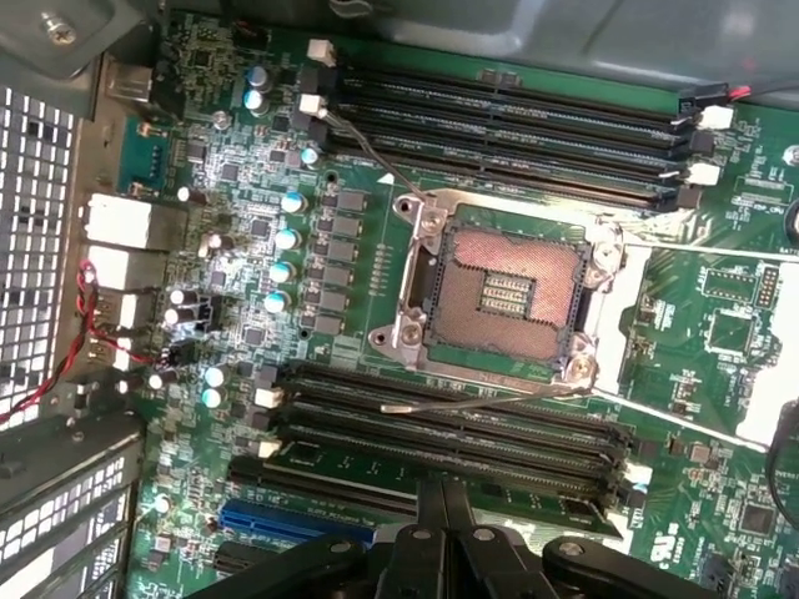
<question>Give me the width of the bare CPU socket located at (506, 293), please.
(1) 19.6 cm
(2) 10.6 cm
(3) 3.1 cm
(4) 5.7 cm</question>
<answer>4</answer>
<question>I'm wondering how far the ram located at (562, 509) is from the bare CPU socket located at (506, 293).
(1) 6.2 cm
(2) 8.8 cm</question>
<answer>2</answer>
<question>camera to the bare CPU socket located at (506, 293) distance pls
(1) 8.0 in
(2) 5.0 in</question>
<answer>1</answer>
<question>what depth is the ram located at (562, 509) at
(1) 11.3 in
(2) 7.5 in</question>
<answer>2</answer>
